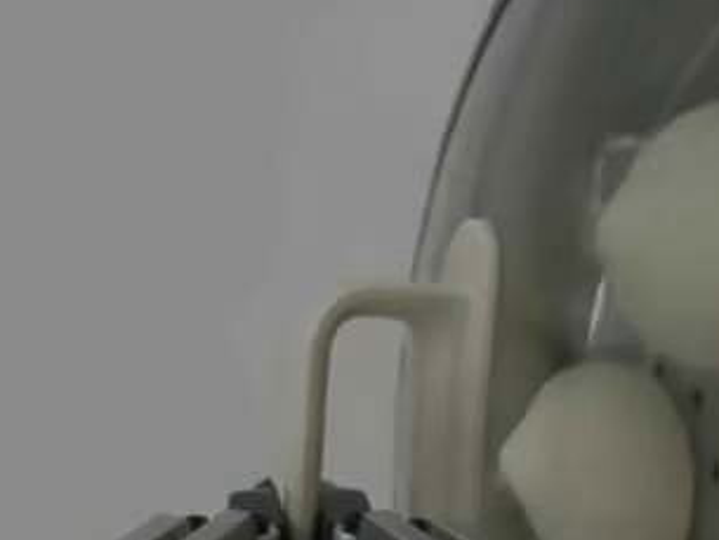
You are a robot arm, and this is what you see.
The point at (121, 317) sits 506 millimetres from the camera.
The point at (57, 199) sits 502 millimetres from the camera.
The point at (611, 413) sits 286 millimetres from the camera.
